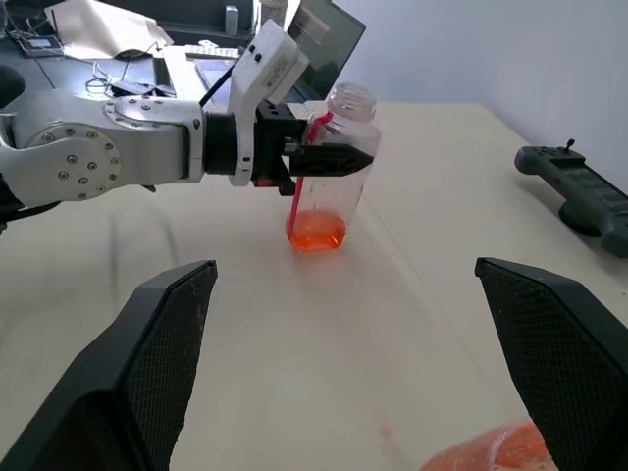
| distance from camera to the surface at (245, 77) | 11.5 inches |
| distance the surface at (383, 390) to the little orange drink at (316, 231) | 6.3 inches |
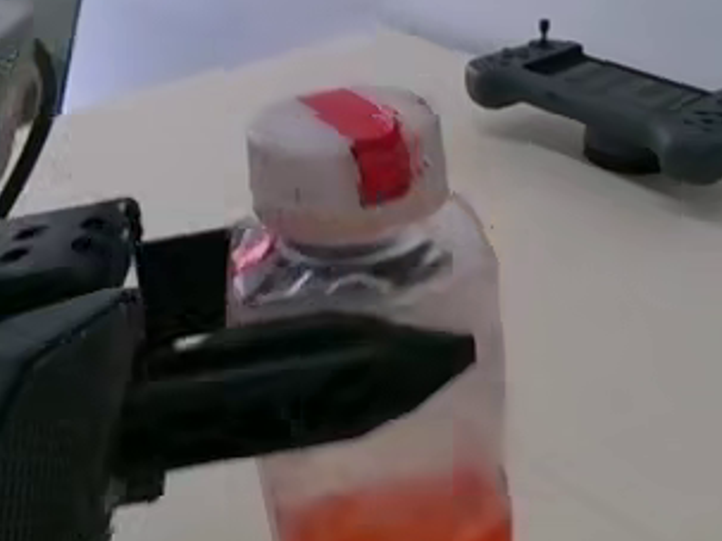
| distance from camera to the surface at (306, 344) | 7.0 inches |
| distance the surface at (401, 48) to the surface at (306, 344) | 28.5 inches |
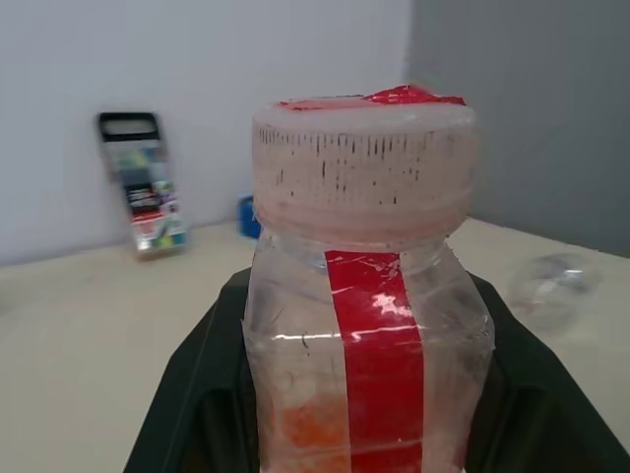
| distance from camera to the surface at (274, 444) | 2.6 inches |
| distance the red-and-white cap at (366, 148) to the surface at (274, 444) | 2.0 inches |
